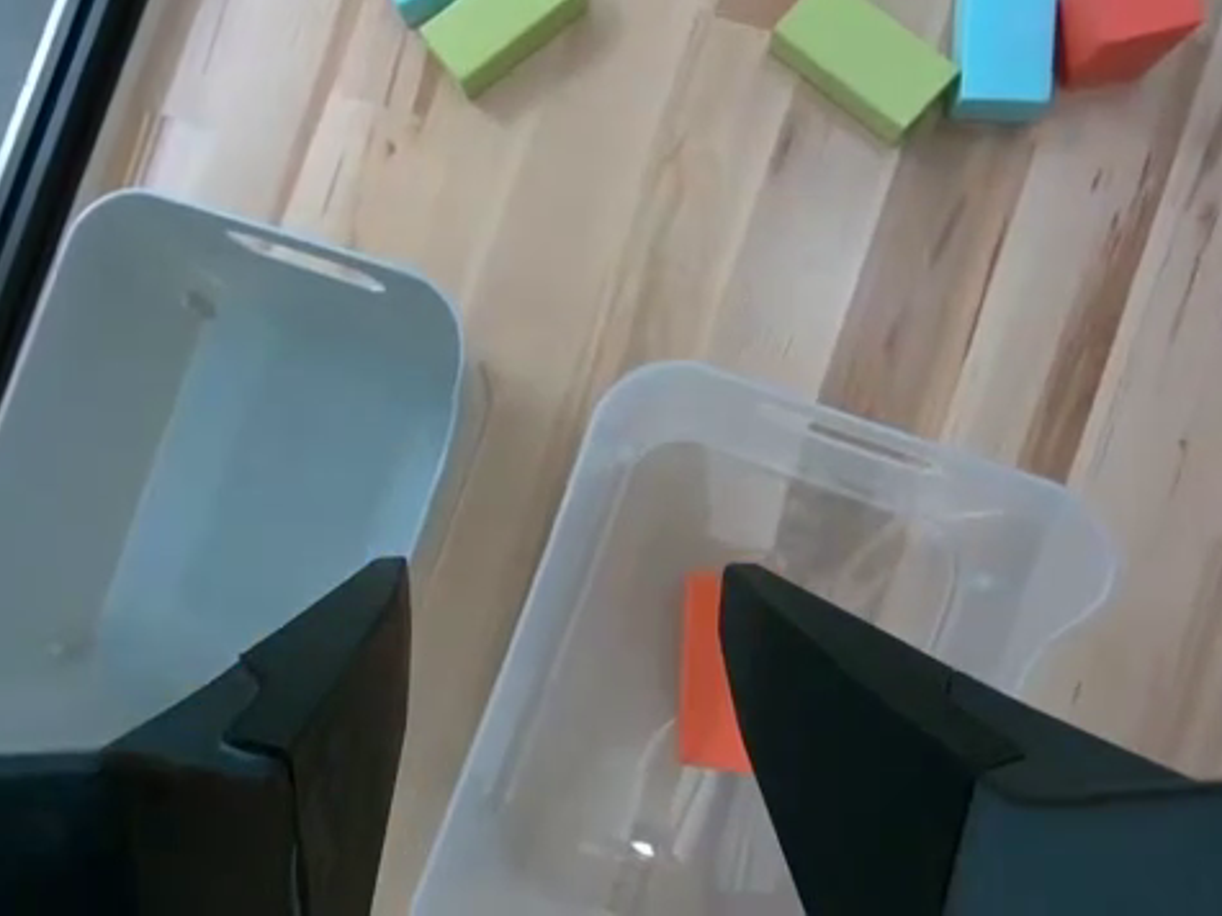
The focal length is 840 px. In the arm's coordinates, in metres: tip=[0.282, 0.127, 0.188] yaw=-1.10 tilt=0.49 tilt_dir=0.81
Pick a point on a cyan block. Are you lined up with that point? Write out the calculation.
Cyan block: pixel (986, 101)
Spot straight below the gripper: (644, 573)
Offset right in the image: about 0.124 m
Offset up in the image: about 0.164 m
Image right, in the arm's axes = (cos(yaw), sin(yaw)) = (cos(-1.10), sin(-1.10)) = (0.454, -0.891)
Image up, in the arm's axes = (-sin(yaw), cos(yaw)) = (0.891, 0.454)
Move = offset right * image right + offset up * image up = 0.124 * (0.454, -0.891) + 0.164 * (0.891, 0.454) = (0.202, -0.036) m
Target = tip + move = (0.282, 0.127) + (0.202, -0.036) = (0.484, 0.091) m
Length of the move = sqrt(0.202^2 + (-0.036)^2) = 0.205 m
Lined up (within 0.02 m)? 0.205 >= 0.02, so no
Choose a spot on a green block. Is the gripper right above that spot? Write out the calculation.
Green block: pixel (484, 42)
Spot straight below the gripper: (644, 573)
Offset right in the image: about -0.054 m
Offset up in the image: about 0.204 m
Image right, in the arm's axes = (cos(yaw), sin(yaw)) = (cos(-1.10), sin(-1.10)) = (0.454, -0.891)
Image up, in the arm's axes = (-sin(yaw), cos(yaw)) = (0.891, 0.454)
Move = offset right * image right + offset up * image up = -0.054 * (0.454, -0.891) + 0.204 * (0.891, 0.454) = (0.157, 0.141) m
Target = tip + move = (0.282, 0.127) + (0.157, 0.141) = (0.439, 0.268) m
Length of the move = sqrt(0.157^2 + 0.141^2) = 0.211 m
Lined up (within 0.02 m)? 0.211 >= 0.02, so no
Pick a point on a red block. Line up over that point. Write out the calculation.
Red block: pixel (1122, 27)
Spot straight below the gripper: (644, 573)
Offset right in the image: about 0.160 m
Offset up in the image: about 0.176 m
Image right, in the arm's axes = (cos(yaw), sin(yaw)) = (cos(-1.10), sin(-1.10)) = (0.454, -0.891)
Image up, in the arm's axes = (-sin(yaw), cos(yaw)) = (0.891, 0.454)
Move = offset right * image right + offset up * image up = 0.160 * (0.454, -0.891) + 0.176 * (0.891, 0.454) = (0.229, -0.063) m
Target = tip + move = (0.282, 0.127) + (0.229, -0.063) = (0.511, 0.064) m
Length of the move = sqrt(0.229^2 + (-0.063)^2) = 0.238 m
Already lined up (within 0.02 m)? 0.238 >= 0.02, so no
